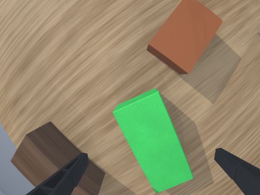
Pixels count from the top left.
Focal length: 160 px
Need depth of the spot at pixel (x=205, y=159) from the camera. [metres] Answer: ~0.157 metres
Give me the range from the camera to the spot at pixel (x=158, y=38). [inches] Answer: ~4.6 inches
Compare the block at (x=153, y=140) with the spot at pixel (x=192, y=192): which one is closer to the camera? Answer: the block at (x=153, y=140)
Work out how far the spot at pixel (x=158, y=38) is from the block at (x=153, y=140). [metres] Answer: ~0.082 metres
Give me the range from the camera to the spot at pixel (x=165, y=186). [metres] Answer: ~0.128 metres
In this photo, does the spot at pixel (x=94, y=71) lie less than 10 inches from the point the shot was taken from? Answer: yep
